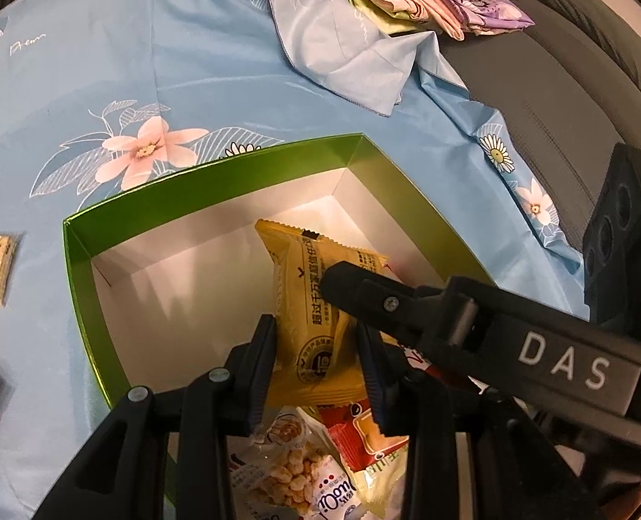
Operator: I'm trying to tell which is farther from the camera, pixel x=241, y=430 or pixel x=306, y=401. Reply in plain English.
Robot: I'd go with pixel x=306, y=401.
Operator: I'm trying to tell which is farther from the camera, pixel x=134, y=432 or pixel x=167, y=187. Reply in plain English.
Robot: I'd go with pixel x=167, y=187.
Operator: I'm trying to tell which is farther from the camera, pixel x=291, y=303 or pixel x=430, y=138. Reply in plain English.
Robot: I'd go with pixel x=430, y=138.
Operator: I need to know if pixel x=451, y=340 is closer than 0.024 m to the camera. Write 1 for yes and 0 for no.
Robot: 0
